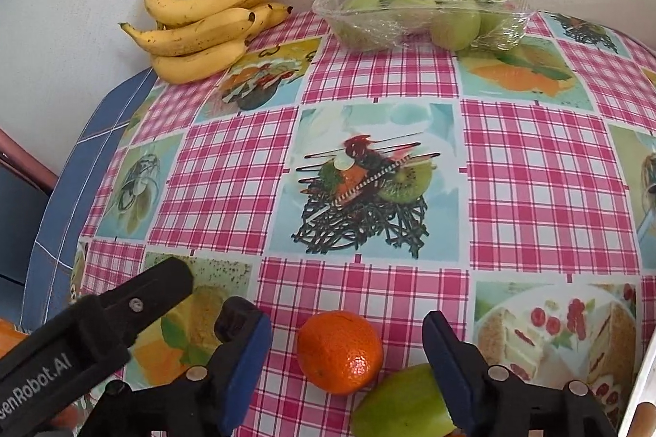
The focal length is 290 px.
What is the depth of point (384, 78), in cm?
21.0
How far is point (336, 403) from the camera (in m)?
0.142
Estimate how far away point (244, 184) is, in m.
0.207
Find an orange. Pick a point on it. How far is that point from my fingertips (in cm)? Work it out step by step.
Where the fingertips would meet: pixel (346, 321), depth ~ 12.9 cm
Orange: pixel (339, 353), depth ~ 11.7 cm
Forward = object depth - fingertip depth = 11.7 - 12.9 = -1.2 cm
Right of the fingertips ~ -0.3 cm
Down from the fingertips ~ 1.1 cm
Total distance = sqrt(forward**2 + right**2 + down**2) = sqrt((-1.2)**2 + (-0.3)**2 + 1.1**2) = 1.7 cm
